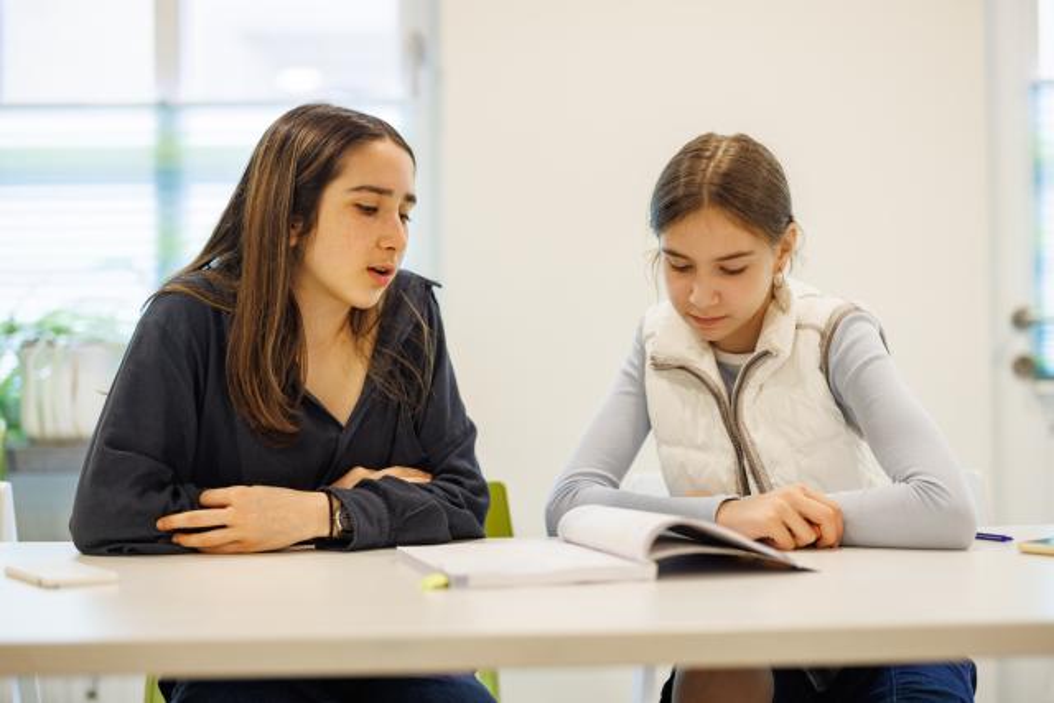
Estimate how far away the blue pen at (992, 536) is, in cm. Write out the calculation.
Edges: (975, 535), (1013, 539)
Actual size parallel to the image plane ≈ 5.0 cm
Apparent size = √((1013 − 975)² + (539 − 535)²) = 38 px
Focal length ≈ 1200 px
Depth = focal length × actual size ÷ apparent size = 1200 × 5.0 ÷ 38 = 157.9 cm
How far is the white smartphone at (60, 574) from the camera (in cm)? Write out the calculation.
Edges: (9, 577), (115, 572)
Actual size parallel to the image plane ≈ 10.4 cm
Apparent size = √((115 − 9)² + (577 − 572)²) = 106 px
Depth = focal length × actual size ÷ apparent size = 1200 × 10.4 ÷ 106 = 117.7 cm
